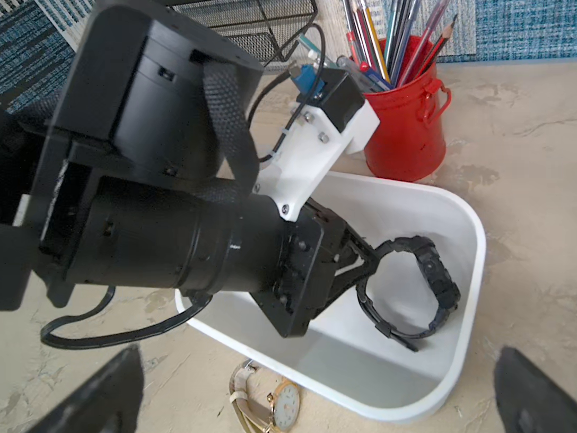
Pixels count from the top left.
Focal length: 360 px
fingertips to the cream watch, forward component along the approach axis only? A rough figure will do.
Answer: Looks like 4 inches.
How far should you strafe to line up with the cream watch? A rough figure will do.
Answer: Probably 2 inches left.
